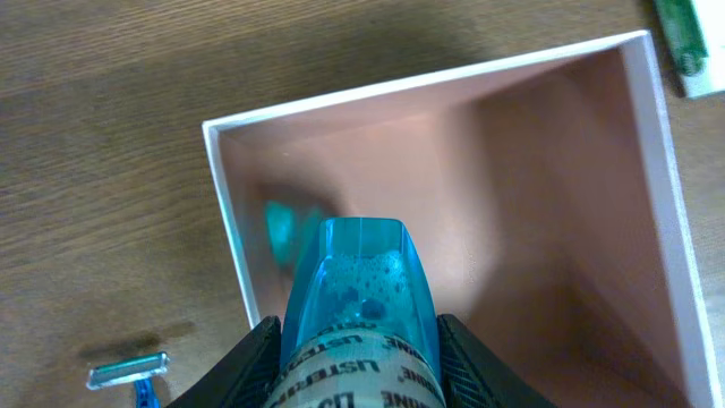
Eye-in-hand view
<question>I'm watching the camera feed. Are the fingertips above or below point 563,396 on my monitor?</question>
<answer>Above.</answer>
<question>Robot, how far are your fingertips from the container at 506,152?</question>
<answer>0.197 m.</answer>
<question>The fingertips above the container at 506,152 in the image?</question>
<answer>No.</answer>
